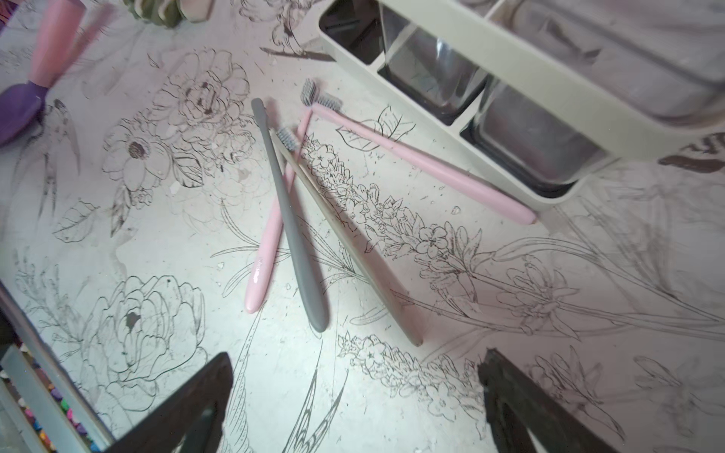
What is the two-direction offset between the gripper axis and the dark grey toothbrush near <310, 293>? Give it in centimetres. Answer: To center the dark grey toothbrush near <310, 293> on the tool axis, the gripper moves 3.4 cm left and 3.9 cm down.
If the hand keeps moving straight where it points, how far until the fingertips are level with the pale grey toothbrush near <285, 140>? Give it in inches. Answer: The pale grey toothbrush near <285, 140> is 5.7 in ahead.
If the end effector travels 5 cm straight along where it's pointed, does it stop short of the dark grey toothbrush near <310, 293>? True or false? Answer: true
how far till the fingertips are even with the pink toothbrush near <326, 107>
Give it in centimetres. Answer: The pink toothbrush near <326, 107>: 16.4 cm.
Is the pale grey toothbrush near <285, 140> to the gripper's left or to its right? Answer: Going by the photo, left.
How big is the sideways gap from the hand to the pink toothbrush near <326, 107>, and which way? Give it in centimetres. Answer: 2.7 cm left.
